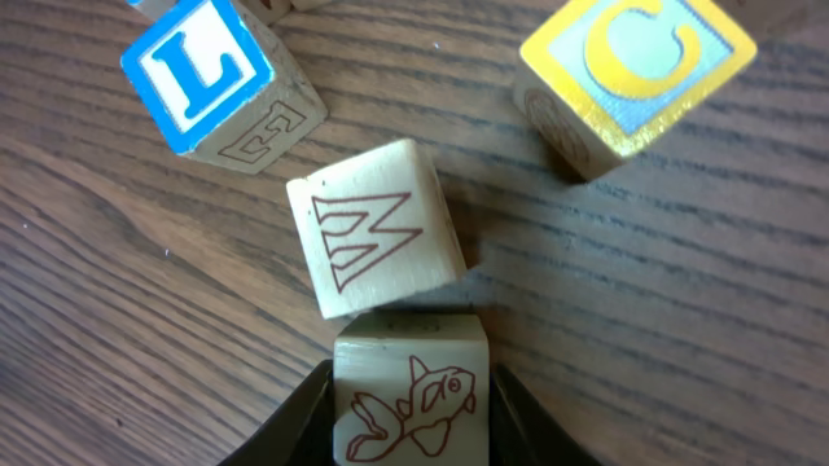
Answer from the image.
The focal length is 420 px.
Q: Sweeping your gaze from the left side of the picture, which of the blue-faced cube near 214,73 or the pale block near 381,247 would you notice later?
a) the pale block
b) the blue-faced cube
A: a
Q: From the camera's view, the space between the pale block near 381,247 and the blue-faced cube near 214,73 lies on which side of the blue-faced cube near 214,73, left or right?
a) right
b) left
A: a
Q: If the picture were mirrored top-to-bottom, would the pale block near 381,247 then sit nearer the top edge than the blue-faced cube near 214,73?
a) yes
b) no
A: a
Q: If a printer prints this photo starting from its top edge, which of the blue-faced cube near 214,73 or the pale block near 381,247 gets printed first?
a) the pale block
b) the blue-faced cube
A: b
